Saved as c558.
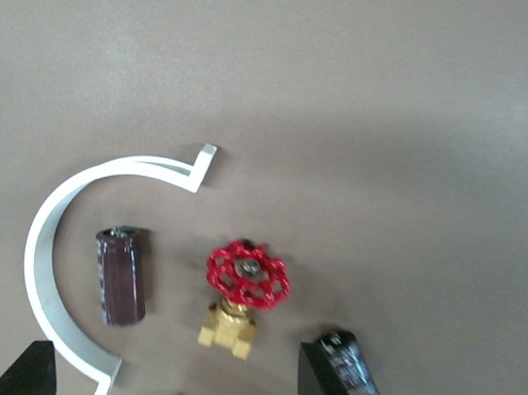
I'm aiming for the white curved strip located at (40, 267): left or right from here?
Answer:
left
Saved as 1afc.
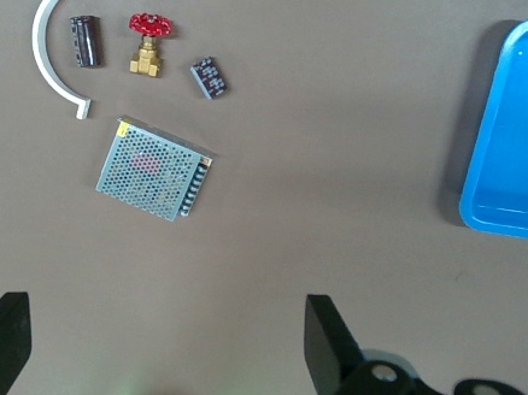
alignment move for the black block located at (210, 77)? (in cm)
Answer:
2.6 cm right and 10.6 cm up
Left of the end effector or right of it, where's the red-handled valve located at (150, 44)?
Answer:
left
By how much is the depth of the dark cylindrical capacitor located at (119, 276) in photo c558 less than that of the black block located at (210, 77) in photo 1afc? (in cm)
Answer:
30.6 cm
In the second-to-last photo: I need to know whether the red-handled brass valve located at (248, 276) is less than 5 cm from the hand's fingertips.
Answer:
no
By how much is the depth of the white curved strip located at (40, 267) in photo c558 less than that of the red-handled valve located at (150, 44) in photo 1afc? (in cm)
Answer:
28.2 cm
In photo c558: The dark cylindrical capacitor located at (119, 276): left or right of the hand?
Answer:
left
